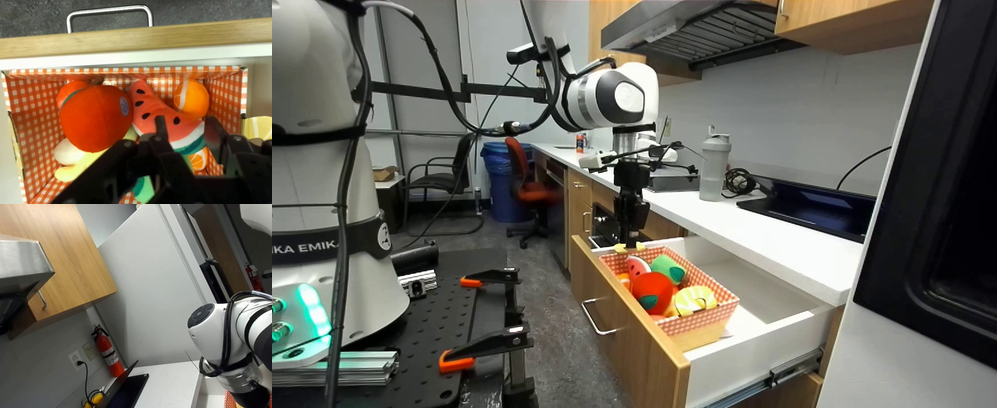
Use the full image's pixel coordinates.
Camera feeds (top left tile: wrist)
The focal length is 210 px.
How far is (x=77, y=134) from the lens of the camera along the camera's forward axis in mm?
215

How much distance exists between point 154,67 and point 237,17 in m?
0.84

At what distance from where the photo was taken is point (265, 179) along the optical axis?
82 millimetres

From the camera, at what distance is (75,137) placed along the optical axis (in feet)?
0.71

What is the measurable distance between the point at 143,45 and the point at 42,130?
0.645 ft

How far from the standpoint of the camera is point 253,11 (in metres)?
0.86

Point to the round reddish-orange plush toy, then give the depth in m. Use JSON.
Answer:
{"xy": [96, 117], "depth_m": 0.211}

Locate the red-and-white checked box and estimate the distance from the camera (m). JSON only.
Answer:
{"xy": [34, 124], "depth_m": 0.281}

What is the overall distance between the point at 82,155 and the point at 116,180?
0.622 ft

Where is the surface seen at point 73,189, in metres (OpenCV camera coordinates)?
(-0.026, 0.036, 0.088)

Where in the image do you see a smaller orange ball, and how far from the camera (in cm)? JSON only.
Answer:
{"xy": [194, 98], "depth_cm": 25.3}

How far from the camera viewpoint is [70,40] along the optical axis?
0.19 meters

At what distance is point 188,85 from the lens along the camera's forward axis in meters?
0.26

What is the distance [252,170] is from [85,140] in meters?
0.16

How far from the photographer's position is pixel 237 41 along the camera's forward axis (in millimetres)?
164

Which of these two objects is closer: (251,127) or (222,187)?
(222,187)

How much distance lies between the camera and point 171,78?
11.20 inches

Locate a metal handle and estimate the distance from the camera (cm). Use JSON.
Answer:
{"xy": [109, 10], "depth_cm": 24.7}

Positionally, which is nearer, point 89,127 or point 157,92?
point 89,127

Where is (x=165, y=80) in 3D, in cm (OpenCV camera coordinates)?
(4.3, -3.1, 29.9)

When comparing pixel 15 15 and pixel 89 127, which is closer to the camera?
pixel 89 127
